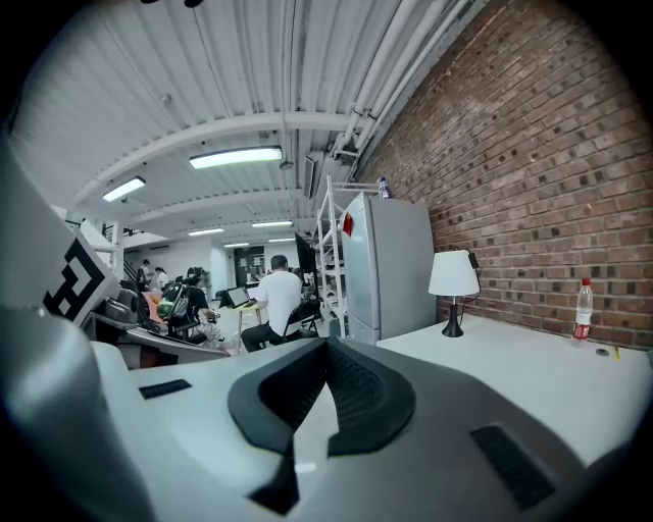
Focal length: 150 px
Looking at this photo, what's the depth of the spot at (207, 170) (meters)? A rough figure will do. Somewhere near 2.0 m.
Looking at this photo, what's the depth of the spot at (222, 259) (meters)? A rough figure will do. Somewhere near 4.0 m.
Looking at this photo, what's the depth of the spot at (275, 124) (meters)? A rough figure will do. Somewhere near 1.3 m.
